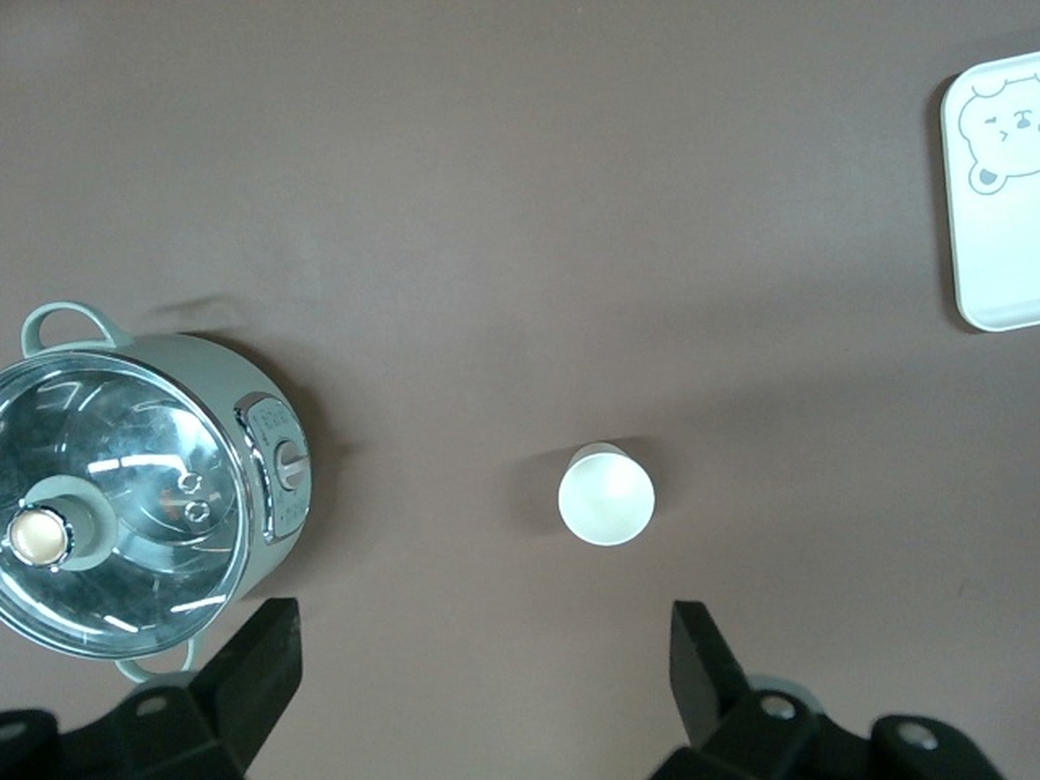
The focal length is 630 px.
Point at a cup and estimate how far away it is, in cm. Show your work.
Location: (605, 488)
Edges: (585, 540), (628, 455)
Apparent size = √((628 − 585)² + (540 − 455)²) = 95 px
Physical size ≈ 7.8 cm
Depth = focal length × physical size / apparent size = 630 × 7.8 / 95 = 51.7 cm
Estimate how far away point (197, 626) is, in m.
0.486
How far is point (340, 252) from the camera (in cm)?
56.7
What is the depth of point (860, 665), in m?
0.605
